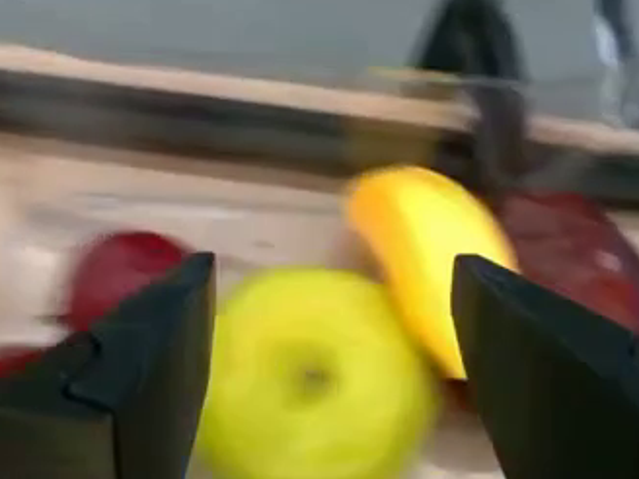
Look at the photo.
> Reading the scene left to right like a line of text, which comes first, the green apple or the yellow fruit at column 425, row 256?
The green apple.
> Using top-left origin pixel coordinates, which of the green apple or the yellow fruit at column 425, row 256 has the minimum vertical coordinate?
The yellow fruit.
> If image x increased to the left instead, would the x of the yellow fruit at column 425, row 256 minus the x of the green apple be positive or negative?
Negative.
